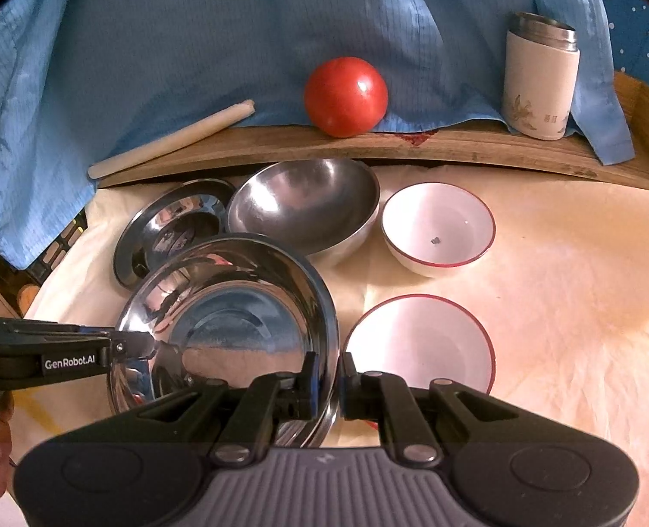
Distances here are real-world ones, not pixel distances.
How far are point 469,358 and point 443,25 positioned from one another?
0.256m

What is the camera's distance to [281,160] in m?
0.269

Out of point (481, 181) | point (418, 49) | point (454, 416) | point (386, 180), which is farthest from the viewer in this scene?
point (386, 180)

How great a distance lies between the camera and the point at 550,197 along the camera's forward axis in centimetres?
20.7

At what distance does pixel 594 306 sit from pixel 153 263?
1.326ft

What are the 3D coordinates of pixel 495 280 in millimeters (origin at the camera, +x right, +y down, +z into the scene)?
(126, 11, 212)

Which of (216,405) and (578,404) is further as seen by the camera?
(578,404)

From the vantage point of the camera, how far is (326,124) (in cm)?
23.3

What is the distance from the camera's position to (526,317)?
0.189 metres

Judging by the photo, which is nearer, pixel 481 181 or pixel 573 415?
pixel 573 415

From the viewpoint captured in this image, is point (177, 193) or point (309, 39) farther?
point (177, 193)

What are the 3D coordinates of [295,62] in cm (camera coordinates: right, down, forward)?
(-2.7, -18.4, 25.0)

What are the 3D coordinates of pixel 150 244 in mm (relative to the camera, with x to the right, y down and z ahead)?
(-194, -23, 320)

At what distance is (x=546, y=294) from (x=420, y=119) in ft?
0.560

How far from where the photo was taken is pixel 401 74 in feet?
0.766

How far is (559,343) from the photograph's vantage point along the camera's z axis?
0.558ft

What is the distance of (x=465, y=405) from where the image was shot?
0.074m

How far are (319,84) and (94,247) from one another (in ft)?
1.142

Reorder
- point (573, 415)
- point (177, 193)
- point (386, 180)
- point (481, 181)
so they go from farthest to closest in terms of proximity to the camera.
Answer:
point (177, 193) → point (386, 180) → point (481, 181) → point (573, 415)

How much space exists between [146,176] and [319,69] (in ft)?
0.777

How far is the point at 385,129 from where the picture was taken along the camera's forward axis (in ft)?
0.788

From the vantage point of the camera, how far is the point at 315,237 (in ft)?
0.816
